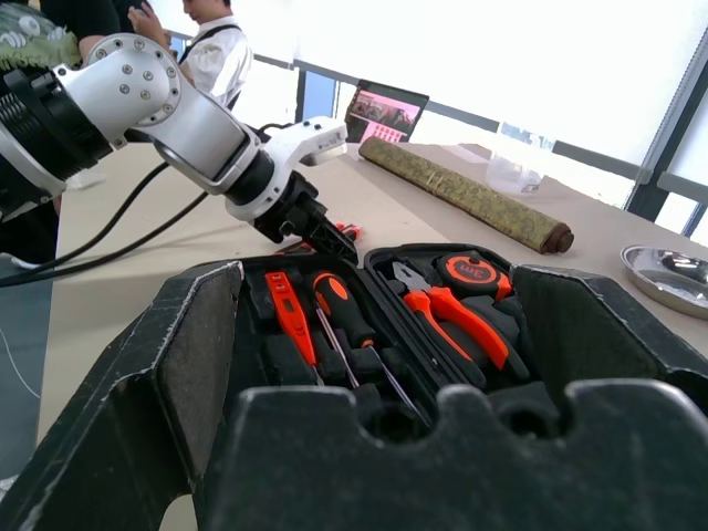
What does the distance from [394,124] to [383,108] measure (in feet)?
0.209

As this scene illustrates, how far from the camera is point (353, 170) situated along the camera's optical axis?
69.1 centimetres

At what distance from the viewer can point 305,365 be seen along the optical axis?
0.864ft

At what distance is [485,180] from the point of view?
0.729 metres

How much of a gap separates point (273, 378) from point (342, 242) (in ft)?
0.506

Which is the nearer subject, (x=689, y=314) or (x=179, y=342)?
(x=179, y=342)

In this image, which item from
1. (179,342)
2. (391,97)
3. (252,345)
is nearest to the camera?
(179,342)

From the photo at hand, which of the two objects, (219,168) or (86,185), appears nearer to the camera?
(219,168)

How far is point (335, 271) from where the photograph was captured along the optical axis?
37.1cm

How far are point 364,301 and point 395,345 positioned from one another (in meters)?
0.052

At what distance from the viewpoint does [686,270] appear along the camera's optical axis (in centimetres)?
49.4

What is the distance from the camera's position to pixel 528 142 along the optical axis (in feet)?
2.113

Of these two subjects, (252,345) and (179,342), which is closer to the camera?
(179,342)

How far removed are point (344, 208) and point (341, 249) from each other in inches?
6.91

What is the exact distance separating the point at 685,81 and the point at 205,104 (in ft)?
2.915

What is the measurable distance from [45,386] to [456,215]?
1.570 ft

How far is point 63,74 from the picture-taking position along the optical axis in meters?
0.260

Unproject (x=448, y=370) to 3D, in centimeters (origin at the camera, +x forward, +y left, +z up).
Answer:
(26.7, -5.9, -6.7)

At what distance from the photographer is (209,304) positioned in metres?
0.078

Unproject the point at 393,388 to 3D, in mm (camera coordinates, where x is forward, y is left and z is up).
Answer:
(264, -25, -77)

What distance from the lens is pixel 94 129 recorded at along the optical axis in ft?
0.868

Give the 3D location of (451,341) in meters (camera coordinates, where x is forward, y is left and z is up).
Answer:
(0.290, -0.066, -0.053)

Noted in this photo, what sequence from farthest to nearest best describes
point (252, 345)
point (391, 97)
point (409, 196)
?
point (391, 97)
point (409, 196)
point (252, 345)
